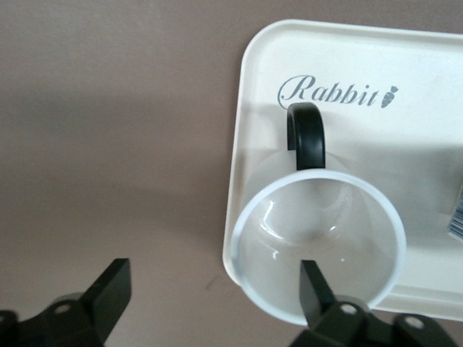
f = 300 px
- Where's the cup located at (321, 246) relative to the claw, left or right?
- right
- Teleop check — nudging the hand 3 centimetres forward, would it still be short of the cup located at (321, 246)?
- yes
